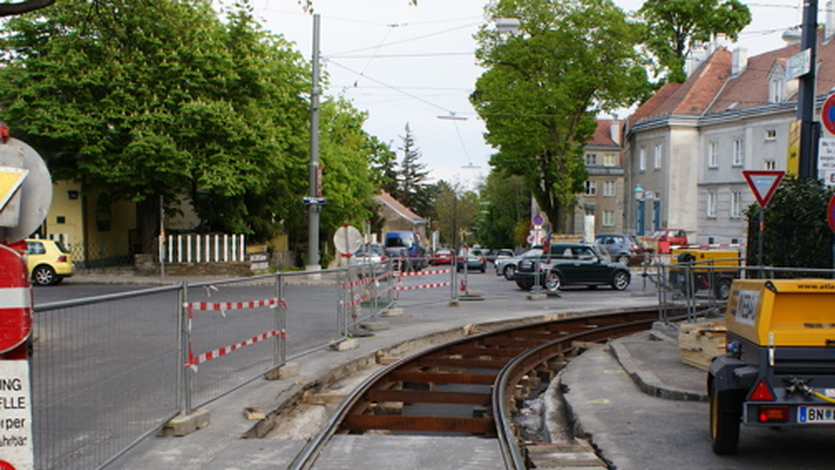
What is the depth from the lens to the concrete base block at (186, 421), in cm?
921.9
